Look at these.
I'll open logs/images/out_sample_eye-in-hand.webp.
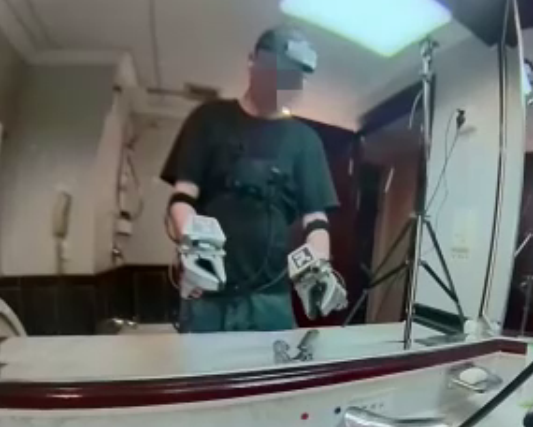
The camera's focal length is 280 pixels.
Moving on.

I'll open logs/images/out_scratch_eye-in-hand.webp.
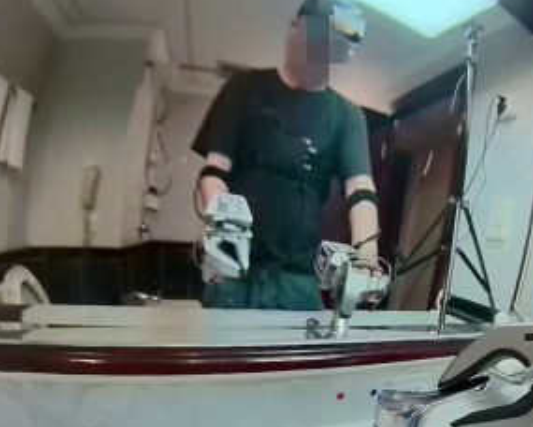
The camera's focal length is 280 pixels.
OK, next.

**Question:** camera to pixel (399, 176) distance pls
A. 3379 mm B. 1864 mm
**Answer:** B

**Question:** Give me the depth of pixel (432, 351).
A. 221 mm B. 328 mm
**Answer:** B

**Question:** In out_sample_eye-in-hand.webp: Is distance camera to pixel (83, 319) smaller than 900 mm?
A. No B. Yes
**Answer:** A

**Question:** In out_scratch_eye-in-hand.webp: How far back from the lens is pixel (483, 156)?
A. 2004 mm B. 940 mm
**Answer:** B

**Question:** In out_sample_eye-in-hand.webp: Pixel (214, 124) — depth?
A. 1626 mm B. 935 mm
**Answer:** B

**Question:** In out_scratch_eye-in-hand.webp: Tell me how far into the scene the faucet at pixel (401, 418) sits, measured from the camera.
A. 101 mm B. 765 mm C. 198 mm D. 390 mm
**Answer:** C

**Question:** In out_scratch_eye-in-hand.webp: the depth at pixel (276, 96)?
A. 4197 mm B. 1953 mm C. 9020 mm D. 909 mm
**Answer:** D

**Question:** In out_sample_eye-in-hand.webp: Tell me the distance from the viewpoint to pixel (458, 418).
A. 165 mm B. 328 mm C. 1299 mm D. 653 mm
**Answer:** B

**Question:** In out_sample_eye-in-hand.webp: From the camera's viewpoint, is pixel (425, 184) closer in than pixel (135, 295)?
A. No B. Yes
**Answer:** B

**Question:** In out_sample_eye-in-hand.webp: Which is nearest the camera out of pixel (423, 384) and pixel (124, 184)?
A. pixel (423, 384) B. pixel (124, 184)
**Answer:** A

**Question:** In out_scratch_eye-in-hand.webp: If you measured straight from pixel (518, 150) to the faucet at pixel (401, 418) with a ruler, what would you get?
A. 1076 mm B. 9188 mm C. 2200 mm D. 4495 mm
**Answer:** A

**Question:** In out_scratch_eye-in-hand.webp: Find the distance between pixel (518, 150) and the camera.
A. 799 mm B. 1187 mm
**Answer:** A

